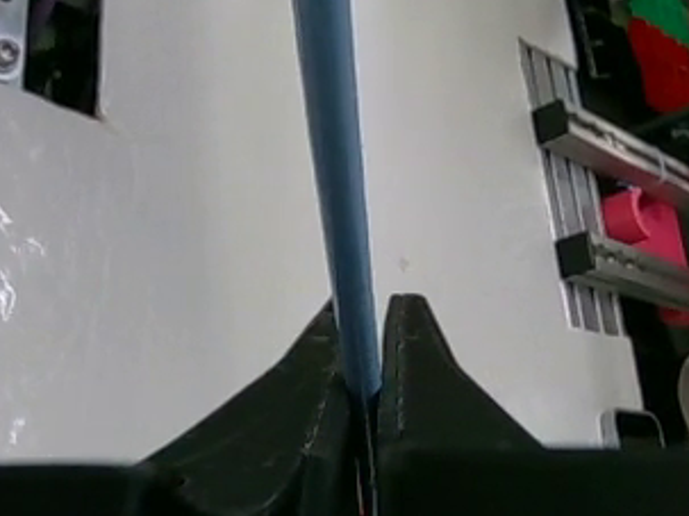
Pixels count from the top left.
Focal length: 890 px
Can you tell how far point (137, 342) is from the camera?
37.5 centimeters or so.

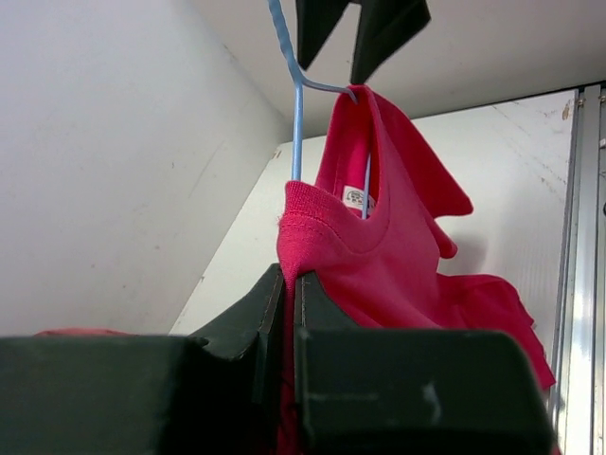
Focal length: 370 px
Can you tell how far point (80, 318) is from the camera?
67.0 centimeters or so.

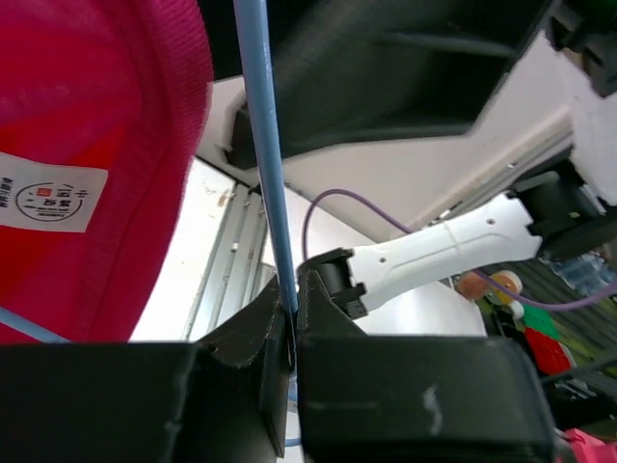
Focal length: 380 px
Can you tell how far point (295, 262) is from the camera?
61.5 centimeters or so.

